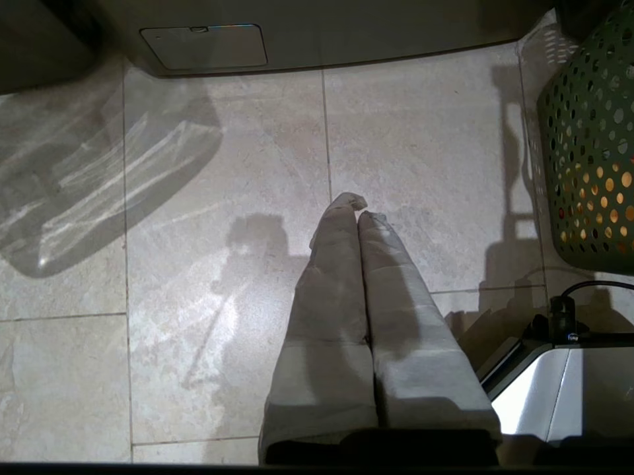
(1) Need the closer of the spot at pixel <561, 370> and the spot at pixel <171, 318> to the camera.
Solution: the spot at pixel <561, 370>
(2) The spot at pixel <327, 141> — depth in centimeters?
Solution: 70.6 cm
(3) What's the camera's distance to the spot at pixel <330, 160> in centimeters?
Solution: 70.3 cm
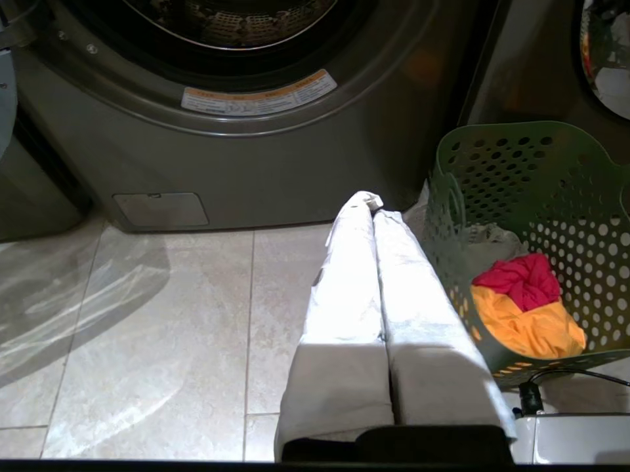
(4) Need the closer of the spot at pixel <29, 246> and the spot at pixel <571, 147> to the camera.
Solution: the spot at pixel <571, 147>
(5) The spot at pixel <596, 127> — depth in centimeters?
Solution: 69.9 cm
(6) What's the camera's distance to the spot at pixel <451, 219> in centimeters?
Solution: 57.7 cm
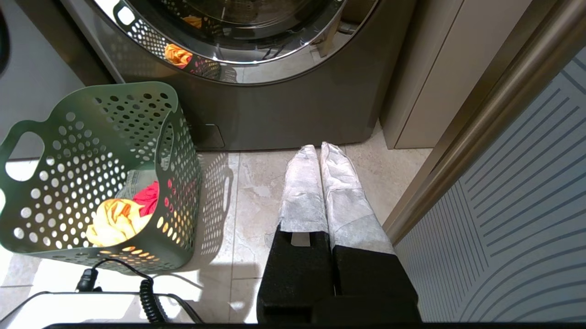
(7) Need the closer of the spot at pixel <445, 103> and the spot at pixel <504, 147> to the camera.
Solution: the spot at pixel <504, 147>
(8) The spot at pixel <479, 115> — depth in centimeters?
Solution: 30.3 cm
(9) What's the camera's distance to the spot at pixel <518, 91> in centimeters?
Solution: 27.2 cm
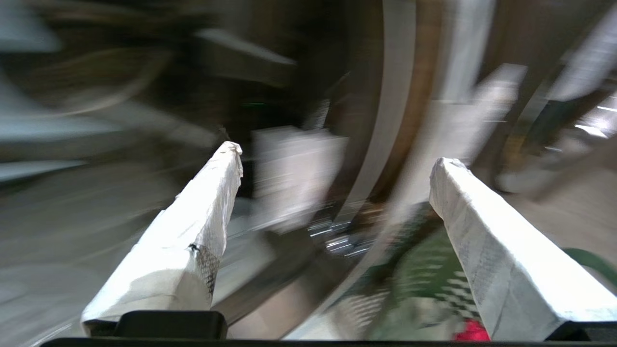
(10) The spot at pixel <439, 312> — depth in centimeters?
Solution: 63.5 cm
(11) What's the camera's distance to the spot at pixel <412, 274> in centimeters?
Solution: 64.9 cm
